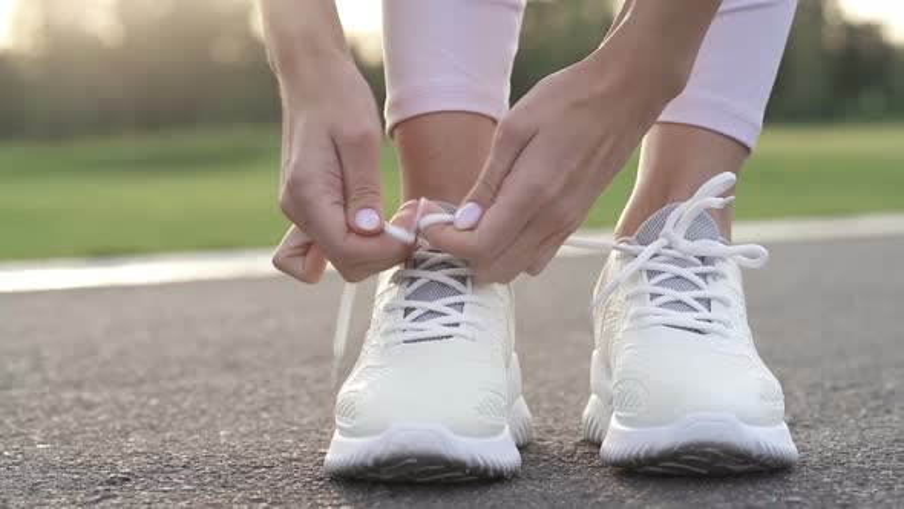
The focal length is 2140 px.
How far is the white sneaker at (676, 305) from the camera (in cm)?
108.7
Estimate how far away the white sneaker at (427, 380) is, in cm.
106.3
